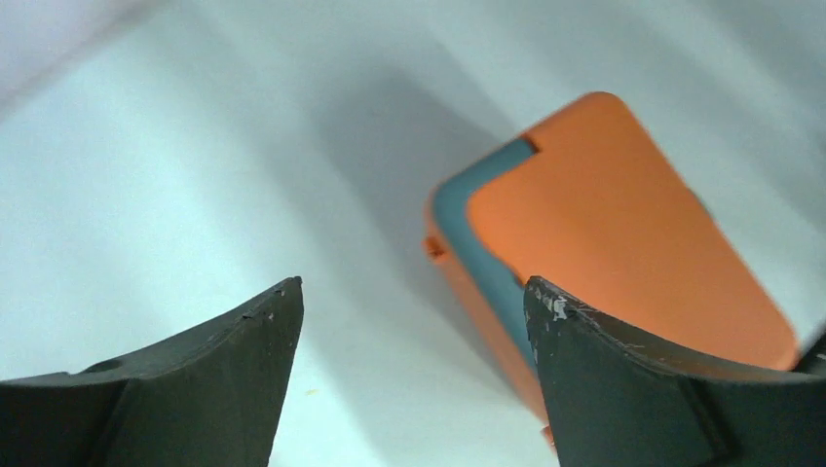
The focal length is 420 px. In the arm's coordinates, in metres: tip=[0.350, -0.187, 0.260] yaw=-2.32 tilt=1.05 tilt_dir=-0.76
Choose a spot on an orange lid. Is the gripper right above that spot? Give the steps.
Orange lid: at (592, 219)
Spot straight below the gripper: (408, 301)
Gap right in the image ≈ 0.113 m
Gap up in the image ≈ 0.047 m
Image right, in the arm's axes = (cos(yaw), sin(yaw)) = (cos(-2.32), sin(-2.32)) = (-0.681, -0.732)
Image up, in the arm's axes = (-sin(yaw), cos(yaw)) = (0.732, -0.681)
Move = gap right · image right + gap up · image up = 0.113 · (-0.681, -0.732) + 0.047 · (0.732, -0.681) = (-0.043, -0.115) m
New position = tip + move = (0.350, -0.187) + (-0.043, -0.115) = (0.307, -0.302) m
Distance to move = √((-0.043)² + (-0.115)²) = 0.123 m
Lined up (within 0.02 m)? 0.123 ≥ 0.02, so no
